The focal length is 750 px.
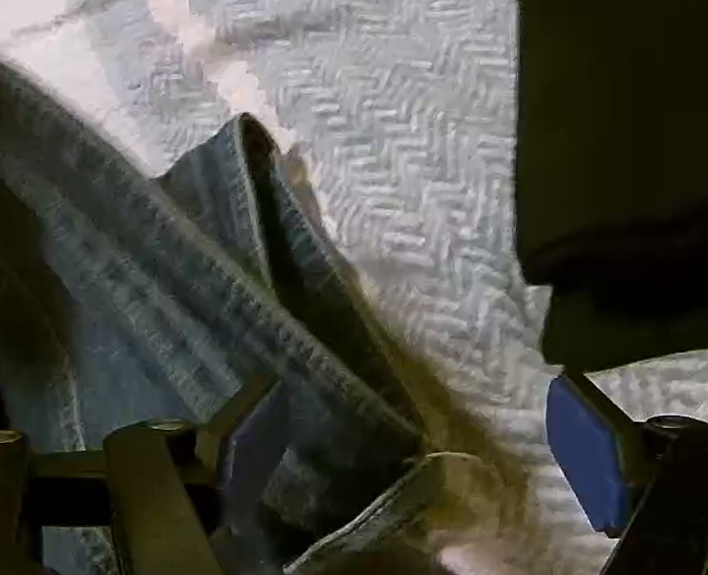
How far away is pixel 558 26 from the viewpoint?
0.860ft

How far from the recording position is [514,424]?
9.35 inches

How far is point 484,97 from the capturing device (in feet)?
1.066

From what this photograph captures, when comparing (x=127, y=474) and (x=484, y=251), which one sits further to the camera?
(x=484, y=251)

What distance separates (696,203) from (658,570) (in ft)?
0.528

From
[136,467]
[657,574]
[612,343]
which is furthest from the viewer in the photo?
[612,343]

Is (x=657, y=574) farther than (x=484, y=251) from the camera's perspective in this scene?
No

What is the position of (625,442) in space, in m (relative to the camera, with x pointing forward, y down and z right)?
(0.098, 0.022, 0.037)

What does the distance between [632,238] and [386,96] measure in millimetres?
178

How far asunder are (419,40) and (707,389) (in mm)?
238

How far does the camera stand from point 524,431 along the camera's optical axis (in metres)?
0.234

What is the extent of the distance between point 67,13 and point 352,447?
1.864 ft

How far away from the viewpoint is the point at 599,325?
9.01 inches

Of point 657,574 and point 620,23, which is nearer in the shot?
point 657,574

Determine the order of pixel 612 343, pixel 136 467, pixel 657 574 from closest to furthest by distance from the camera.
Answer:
1. pixel 657 574
2. pixel 136 467
3. pixel 612 343

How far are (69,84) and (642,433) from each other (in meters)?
0.559

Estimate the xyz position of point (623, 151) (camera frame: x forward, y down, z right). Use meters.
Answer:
(0.222, -0.041, 0.085)

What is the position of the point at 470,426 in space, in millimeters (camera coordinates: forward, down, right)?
(245, 47, 38)

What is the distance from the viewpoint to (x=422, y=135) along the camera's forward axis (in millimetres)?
333

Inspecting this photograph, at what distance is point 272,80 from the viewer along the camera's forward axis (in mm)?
412

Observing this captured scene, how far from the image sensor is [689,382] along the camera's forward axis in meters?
0.207

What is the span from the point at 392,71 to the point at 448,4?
0.163 ft

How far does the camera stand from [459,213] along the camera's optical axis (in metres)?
0.298
